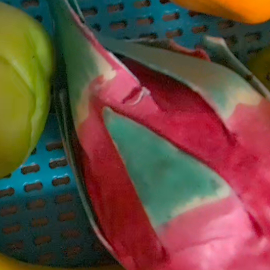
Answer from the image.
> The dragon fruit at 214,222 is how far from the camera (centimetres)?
about 11.2 centimetres
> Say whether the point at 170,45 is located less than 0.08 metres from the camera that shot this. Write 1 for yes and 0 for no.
0
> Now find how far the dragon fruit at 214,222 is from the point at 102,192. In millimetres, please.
about 38 millimetres
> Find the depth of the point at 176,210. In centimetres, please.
about 11.3 centimetres
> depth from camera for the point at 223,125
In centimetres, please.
about 12.0 centimetres
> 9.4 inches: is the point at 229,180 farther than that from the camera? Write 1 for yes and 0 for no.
0
